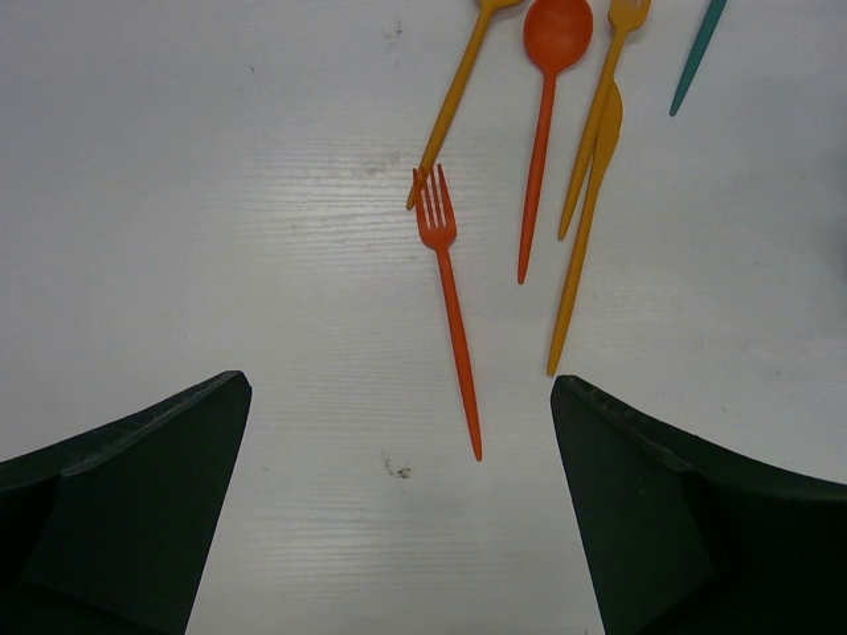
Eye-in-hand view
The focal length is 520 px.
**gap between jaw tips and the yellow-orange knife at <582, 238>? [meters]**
0.20 meters

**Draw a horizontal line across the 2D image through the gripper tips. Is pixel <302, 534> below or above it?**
Below

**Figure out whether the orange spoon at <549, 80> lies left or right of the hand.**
Right

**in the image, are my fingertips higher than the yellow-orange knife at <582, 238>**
No

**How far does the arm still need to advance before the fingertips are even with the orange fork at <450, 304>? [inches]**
5 inches

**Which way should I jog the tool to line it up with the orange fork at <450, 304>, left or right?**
Right

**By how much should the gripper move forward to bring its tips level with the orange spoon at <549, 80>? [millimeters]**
232 millimeters

